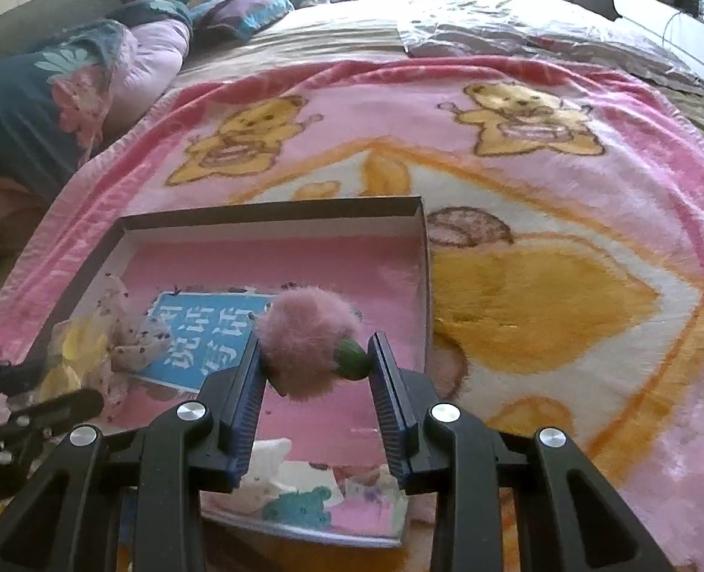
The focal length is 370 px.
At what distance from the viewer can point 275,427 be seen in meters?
0.203

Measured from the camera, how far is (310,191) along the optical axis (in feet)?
1.146

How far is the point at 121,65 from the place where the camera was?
46.4 centimetres

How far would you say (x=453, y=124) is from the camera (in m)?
0.394

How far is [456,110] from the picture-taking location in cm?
41.4

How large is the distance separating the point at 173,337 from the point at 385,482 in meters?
0.184

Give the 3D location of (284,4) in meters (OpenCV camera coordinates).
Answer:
(-0.255, -1.158, 1.162)

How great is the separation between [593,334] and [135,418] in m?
0.317

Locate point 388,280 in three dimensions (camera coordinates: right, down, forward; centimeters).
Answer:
(2.6, -0.4, 26.2)

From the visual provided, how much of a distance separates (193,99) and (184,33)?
53.2 centimetres

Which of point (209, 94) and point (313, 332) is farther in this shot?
point (209, 94)

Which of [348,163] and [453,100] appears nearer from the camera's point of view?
[348,163]

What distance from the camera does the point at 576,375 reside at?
0.631ft

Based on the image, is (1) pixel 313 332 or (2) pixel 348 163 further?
(2) pixel 348 163

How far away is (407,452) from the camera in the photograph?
0.078 metres

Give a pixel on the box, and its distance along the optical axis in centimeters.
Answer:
[425,266], 22.4 centimeters

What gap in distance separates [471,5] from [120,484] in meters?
1.352

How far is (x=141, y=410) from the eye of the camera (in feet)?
0.710
